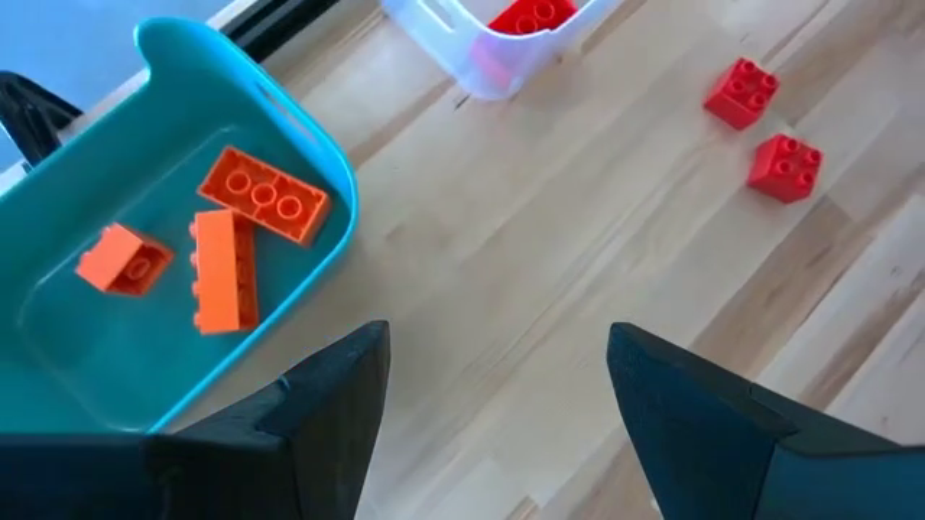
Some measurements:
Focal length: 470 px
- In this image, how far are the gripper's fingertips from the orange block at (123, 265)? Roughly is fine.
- Approx. 0.24 m.
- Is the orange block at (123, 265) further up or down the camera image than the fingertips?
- Up.
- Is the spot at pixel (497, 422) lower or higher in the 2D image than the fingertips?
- Lower.
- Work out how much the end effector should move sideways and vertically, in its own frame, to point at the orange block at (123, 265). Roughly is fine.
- 0.19 m left, then 0.03 m down.
